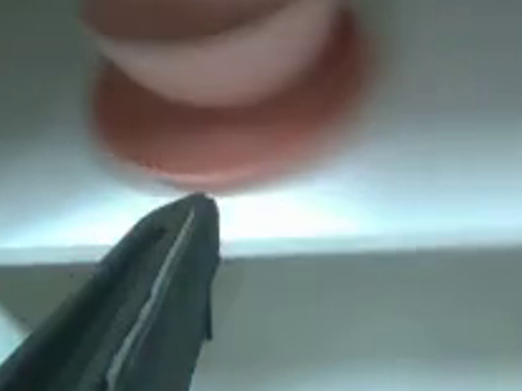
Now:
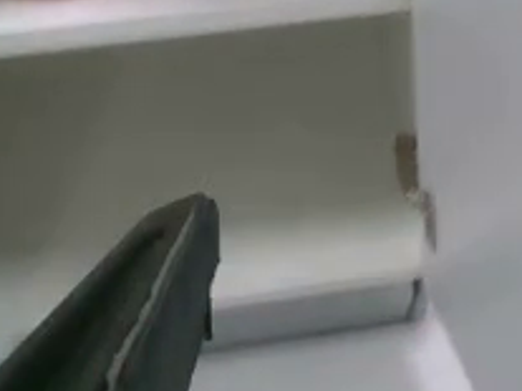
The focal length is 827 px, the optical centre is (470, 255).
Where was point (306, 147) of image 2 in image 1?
[480, 278]
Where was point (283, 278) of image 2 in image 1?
out of view
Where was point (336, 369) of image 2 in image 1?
out of view
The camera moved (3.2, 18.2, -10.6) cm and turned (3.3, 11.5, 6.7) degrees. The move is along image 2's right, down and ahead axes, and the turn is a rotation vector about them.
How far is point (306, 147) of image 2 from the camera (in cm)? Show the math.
Match in image 1: (480, 278)
Lens distortion: small
Without the rotation = (480, 278) rotated by (-3.3, -11.5, -6.7) degrees = (318, 335)
Shift in y = 335 − 147 = 188 px
Pixels from centre = 335 − 255 = 80 px
Depth = (focal length × move down − pixels from centre × move ahead) ÷ shift = (827 × 18.2 − 80 × (-10.6)) ÷ 188 = (15051.4 − (-848)) ÷ 188 = 15899.4 ÷ 188 = 84.6 cm
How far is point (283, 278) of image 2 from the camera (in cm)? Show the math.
Match in image 1: out of view, so can't triangulate
Depth by eye ≈ 73.3 cm
